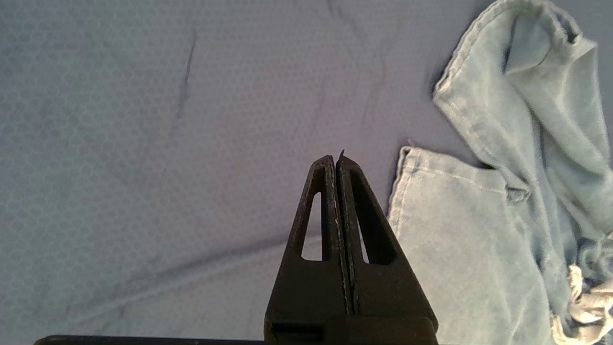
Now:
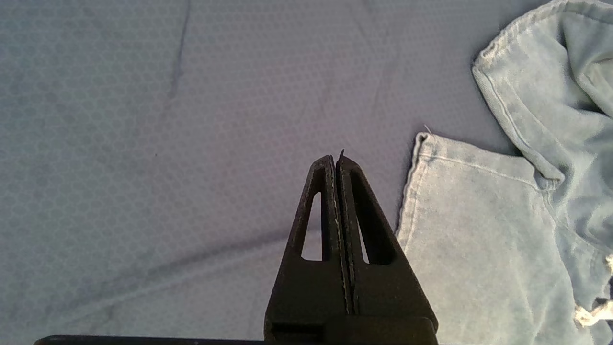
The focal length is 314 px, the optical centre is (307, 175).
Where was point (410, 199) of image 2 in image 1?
[395, 208]
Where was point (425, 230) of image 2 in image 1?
[409, 236]
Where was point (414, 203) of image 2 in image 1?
[398, 211]
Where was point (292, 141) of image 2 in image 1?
[287, 156]
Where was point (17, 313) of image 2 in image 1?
[41, 311]
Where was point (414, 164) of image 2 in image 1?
[399, 175]
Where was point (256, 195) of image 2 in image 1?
[255, 205]
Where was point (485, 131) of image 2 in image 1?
[466, 144]
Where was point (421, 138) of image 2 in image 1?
[405, 151]
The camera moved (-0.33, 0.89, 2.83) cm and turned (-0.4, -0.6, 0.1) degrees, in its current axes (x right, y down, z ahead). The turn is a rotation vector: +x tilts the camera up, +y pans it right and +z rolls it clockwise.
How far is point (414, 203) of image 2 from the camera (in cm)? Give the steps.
Same point in image 1: (398, 211)
Lens distortion: small
Without the rotation = (398, 211) rotated by (0.4, 0.6, -0.1) degrees = (402, 209)
Parallax in x = 402 - 414 = -12 px
Pixels from centre = 402 - 307 = 95 px
Depth = (focal length * move right - pixels from centre * move ahead) / parallax = (314 * (-0.33) - 95 * 2.83) / (-12) = (-103.62 - 268.85) / (-12) = -372.47 / (-12) = 31.0 cm
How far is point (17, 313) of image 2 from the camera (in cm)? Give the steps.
Same point in image 1: (41, 311)
Lens distortion: small
Without the rotation = (41, 311) rotated by (0.4, 0.6, -0.1) degrees = (48, 308)
Parallax in x = 48 - 17 = 31 px
Pixels from centre = 48 - 307 = -259 px
Depth = (focal length * move right - pixels from centre * move ahead) / parallax = (314 * (-0.33) - (-259) * 2.83) / 31 = (-103.62 - (-732.97)) / 31 = 629.35 / 31 = 20.3 cm
